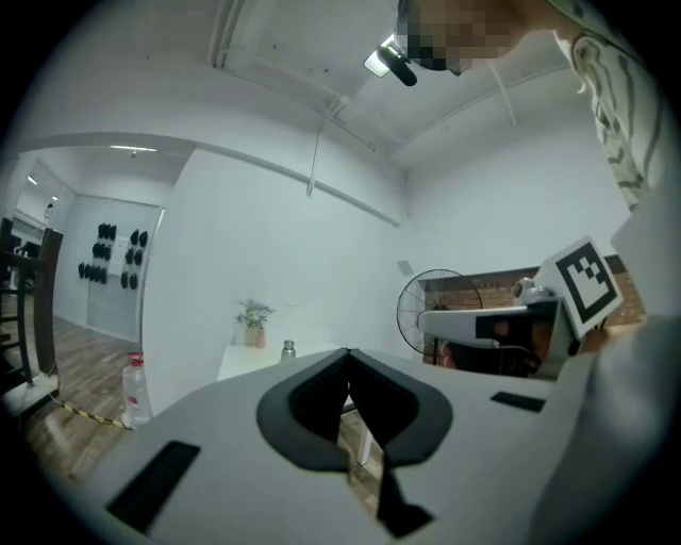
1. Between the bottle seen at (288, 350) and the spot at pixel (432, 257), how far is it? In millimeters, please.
1746mm
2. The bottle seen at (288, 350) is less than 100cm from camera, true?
yes
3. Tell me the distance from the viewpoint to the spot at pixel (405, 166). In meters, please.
2.14m
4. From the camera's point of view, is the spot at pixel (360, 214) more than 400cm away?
no
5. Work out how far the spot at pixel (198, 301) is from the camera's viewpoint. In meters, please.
0.81m
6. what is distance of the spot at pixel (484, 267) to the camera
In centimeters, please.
124cm
